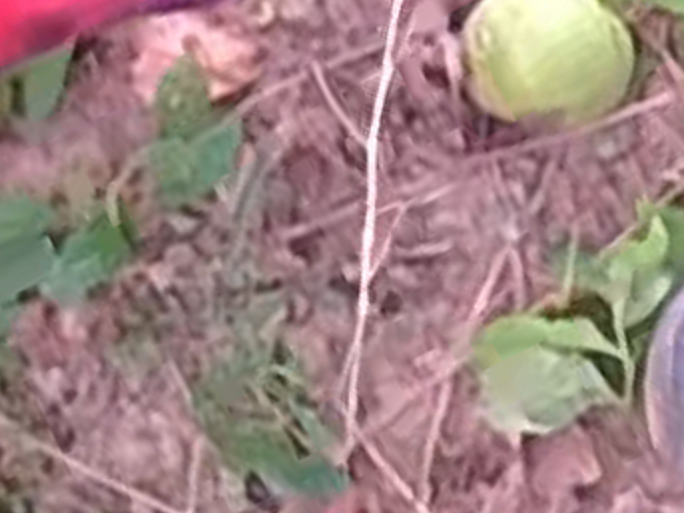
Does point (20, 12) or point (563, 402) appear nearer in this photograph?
point (20, 12)

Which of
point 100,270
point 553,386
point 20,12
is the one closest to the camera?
point 20,12

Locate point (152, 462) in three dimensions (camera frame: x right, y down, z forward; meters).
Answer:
(-0.058, 0.063, 0.484)

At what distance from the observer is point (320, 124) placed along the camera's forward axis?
49.5 centimetres

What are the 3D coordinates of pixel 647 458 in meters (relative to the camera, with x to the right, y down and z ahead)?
(0.098, 0.065, 0.506)

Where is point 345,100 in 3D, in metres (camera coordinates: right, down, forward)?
(0.001, -0.049, 0.498)

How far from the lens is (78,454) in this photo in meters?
0.488

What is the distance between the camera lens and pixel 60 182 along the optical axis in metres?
0.501

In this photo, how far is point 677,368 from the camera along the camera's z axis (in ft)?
1.543

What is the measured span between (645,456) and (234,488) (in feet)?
0.435

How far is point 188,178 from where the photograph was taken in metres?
0.470

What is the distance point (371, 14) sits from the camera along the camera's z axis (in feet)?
1.690

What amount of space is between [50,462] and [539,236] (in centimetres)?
17.0

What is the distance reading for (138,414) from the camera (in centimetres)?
48.5

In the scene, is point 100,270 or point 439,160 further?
point 439,160

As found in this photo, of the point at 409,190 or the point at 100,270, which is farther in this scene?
the point at 409,190

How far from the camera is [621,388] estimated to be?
50.1 centimetres

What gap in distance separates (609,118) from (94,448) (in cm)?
19.3

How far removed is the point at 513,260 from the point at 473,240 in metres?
0.014

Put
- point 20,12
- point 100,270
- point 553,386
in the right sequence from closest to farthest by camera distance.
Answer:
point 20,12 → point 100,270 → point 553,386

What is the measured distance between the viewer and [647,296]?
0.501m

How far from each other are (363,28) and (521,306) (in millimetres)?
104
